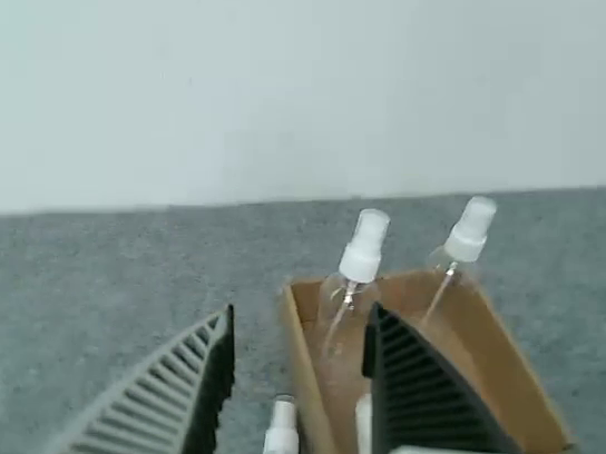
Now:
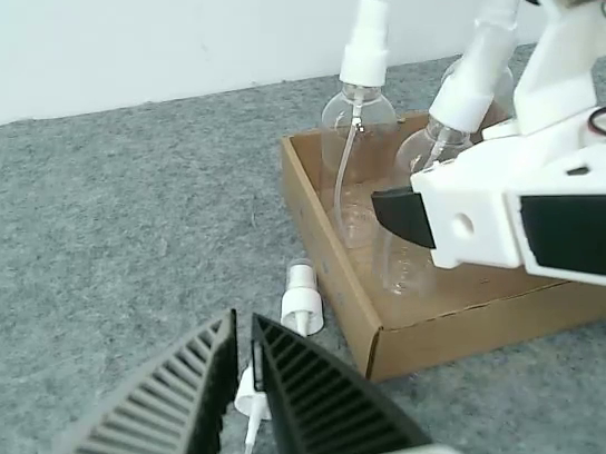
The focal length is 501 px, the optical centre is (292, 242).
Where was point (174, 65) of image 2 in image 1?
[195, 173]
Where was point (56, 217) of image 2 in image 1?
[78, 320]
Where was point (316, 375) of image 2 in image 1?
on the gripper
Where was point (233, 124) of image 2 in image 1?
[242, 240]
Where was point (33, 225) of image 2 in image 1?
[58, 324]
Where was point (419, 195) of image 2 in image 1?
hidden
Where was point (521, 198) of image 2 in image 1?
hidden
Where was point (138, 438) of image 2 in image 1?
on the gripper
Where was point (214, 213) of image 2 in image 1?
hidden
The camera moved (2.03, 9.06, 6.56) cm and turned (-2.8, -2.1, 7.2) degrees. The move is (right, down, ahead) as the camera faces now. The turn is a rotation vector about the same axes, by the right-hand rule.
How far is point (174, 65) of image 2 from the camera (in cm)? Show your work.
Same point in image 1: (195, 173)
Lens distortion: small
Corrected for the turn = (195, 173) rotated by (2.8, 2.1, -7.2) degrees = (204, 160)
Disparity in y = 160 - 65 = 95 px
Pixels from centre = 160 - 242 = -82 px
Depth = (focal length * move down - pixels from centre * move ahead) / disparity = (501 * 9.06 - (-82) * 6.56) / 95 = (4539.06 - (-537.92)) / 95 = 5076.98 / 95 = 53.4 cm
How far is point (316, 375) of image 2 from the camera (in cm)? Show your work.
Same point in image 1: it moves with the camera, so can't triangulate
Depth: about 10.7 cm
